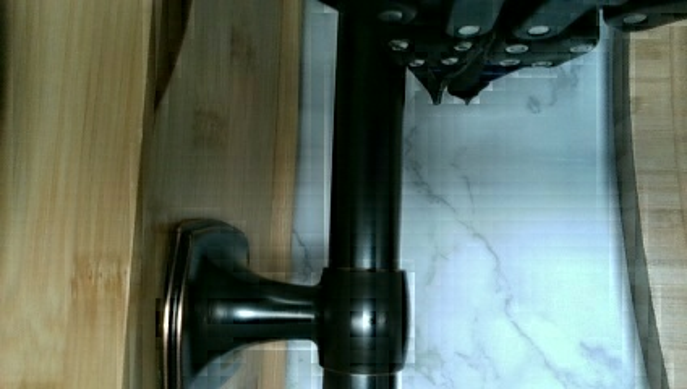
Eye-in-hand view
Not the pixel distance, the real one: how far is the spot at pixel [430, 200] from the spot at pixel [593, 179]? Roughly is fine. Straight line: 3 inches.
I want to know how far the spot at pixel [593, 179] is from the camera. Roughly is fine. 8 inches.
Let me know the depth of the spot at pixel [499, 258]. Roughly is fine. 8 inches.
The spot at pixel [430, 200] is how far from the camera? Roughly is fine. 9 inches or so.
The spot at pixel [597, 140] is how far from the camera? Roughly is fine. 8 inches.
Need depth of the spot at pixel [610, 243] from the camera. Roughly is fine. 8 inches from the camera.
